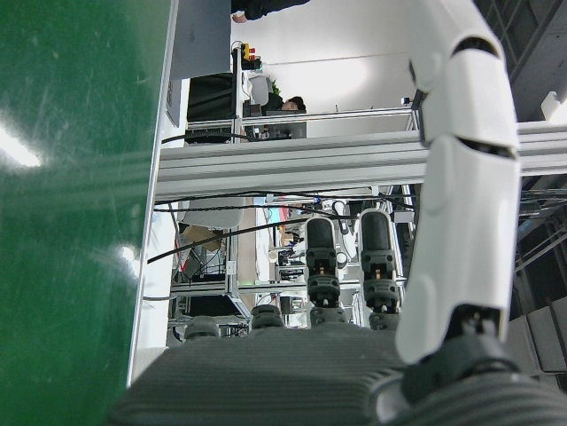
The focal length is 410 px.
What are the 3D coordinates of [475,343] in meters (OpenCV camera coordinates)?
(0.035, 0.023, 0.076)

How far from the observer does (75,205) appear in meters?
0.22

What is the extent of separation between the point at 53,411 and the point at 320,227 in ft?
0.59

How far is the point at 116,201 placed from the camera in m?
0.28

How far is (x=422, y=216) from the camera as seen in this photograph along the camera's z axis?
8.7 cm

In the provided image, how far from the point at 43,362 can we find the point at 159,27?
0.32 metres

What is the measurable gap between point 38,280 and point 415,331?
17.5 cm

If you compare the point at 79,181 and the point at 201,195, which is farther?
the point at 201,195

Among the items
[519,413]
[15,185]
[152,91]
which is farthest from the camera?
[152,91]

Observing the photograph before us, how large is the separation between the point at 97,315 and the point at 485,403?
22.8 cm

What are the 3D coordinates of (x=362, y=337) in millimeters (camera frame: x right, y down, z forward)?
(19, 29, 99)

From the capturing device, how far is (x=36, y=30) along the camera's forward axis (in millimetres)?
196

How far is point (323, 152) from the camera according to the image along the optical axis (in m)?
0.48

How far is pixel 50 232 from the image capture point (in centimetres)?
19.9

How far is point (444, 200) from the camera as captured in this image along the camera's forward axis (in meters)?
0.08

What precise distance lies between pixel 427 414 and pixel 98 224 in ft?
0.74

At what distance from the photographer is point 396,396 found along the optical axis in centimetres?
8.0

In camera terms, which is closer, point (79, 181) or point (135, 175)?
point (79, 181)

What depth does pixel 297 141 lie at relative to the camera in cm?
49.2

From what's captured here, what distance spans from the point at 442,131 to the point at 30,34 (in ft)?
0.65

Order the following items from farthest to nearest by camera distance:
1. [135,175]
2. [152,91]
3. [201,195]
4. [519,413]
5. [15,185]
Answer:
[201,195], [152,91], [135,175], [15,185], [519,413]

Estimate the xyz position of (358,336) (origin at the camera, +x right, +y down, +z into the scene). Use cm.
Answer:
(1.8, 2.9, 10.0)
